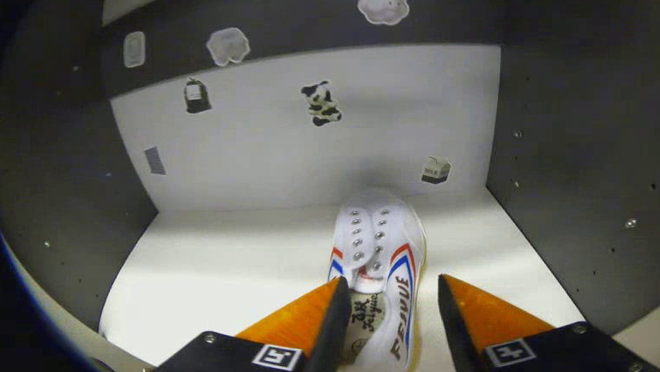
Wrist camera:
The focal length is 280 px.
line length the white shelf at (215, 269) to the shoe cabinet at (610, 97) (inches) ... 16
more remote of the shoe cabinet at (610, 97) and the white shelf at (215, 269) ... white shelf
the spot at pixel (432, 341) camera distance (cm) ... 19
